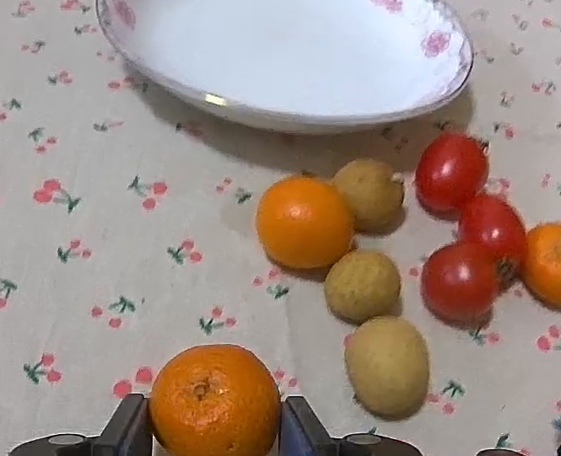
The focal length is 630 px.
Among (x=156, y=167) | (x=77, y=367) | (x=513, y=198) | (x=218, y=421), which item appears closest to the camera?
(x=218, y=421)

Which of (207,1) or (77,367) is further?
(207,1)

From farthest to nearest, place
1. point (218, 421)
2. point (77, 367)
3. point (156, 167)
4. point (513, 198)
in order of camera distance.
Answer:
point (513, 198) > point (156, 167) > point (77, 367) > point (218, 421)

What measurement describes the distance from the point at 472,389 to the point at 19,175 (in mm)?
194

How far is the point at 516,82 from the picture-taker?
0.352 meters

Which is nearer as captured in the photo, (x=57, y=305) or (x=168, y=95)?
(x=57, y=305)

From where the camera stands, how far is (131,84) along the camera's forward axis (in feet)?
0.947

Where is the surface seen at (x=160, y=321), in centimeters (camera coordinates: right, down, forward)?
(-4.1, 3.2, 21.1)

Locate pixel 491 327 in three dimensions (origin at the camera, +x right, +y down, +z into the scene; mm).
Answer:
(83, 38, 235)

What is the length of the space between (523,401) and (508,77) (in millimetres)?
210

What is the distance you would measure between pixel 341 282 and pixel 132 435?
11.0cm

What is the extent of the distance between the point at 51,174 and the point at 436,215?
16.3cm

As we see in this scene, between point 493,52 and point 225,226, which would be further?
point 493,52

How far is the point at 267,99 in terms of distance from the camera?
28.9cm

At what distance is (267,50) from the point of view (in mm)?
318

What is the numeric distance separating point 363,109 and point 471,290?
11.2cm

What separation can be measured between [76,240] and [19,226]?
0.023m

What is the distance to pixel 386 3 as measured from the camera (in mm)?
350

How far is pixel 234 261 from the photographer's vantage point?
23.4 centimetres

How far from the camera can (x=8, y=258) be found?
21.5 cm

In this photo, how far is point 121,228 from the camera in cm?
23.4

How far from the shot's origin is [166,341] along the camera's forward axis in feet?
0.680

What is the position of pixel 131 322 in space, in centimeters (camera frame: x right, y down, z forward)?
(-5.1, 3.2, 20.9)
